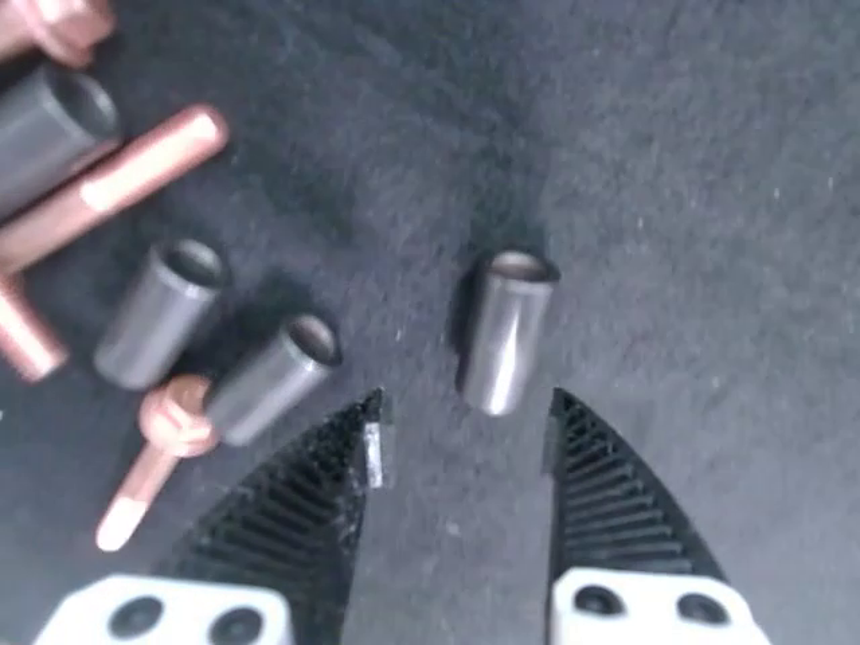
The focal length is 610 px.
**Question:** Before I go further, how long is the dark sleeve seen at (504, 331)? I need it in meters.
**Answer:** 0.039 meters, roughly.

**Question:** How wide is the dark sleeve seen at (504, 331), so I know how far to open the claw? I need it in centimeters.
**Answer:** Something like 1.7 centimeters.

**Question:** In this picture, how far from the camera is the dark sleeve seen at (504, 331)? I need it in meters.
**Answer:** Depth: 0.138 meters.

